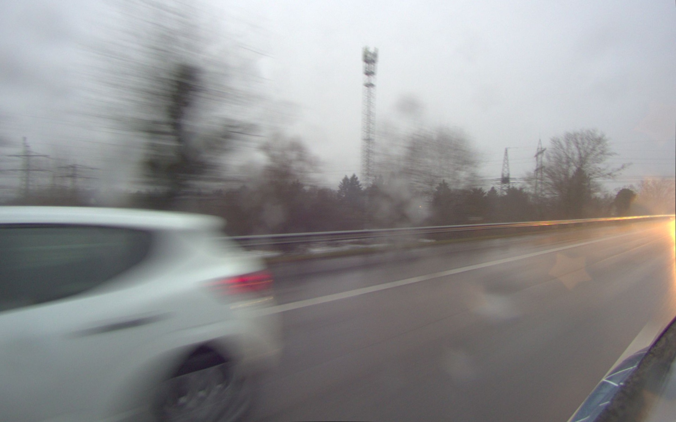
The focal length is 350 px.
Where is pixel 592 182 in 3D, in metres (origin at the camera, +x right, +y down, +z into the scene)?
(29.40, -2.71, 39.76)

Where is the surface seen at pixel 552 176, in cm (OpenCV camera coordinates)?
(2438, -326, 3893)

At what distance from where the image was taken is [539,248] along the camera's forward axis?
43.8 feet

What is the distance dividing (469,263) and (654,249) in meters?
8.80

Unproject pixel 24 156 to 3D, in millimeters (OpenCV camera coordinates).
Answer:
(-9154, -1432, 10337)

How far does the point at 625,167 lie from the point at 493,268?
46484 millimetres

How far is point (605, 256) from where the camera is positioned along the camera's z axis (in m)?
10.8

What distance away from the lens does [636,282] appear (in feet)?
23.1

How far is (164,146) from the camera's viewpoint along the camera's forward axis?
12056 mm

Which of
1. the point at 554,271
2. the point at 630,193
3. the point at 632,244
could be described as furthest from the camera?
the point at 630,193

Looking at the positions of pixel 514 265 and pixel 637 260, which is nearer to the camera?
pixel 514 265

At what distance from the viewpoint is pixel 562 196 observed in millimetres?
39660

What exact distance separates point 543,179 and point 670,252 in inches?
1191

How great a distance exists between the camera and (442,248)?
1292 cm

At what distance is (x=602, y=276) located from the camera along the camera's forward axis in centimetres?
776

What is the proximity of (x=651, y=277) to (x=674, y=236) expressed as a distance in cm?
1659

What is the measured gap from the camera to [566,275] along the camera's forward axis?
7.82 m

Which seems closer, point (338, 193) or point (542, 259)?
point (542, 259)

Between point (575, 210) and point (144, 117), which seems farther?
point (575, 210)

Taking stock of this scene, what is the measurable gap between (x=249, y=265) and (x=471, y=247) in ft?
29.0

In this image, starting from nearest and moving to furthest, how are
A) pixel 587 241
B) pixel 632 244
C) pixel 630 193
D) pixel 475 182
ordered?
pixel 632 244 < pixel 587 241 < pixel 475 182 < pixel 630 193

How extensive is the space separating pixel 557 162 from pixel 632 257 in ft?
123

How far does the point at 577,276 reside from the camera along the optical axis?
7.67 m
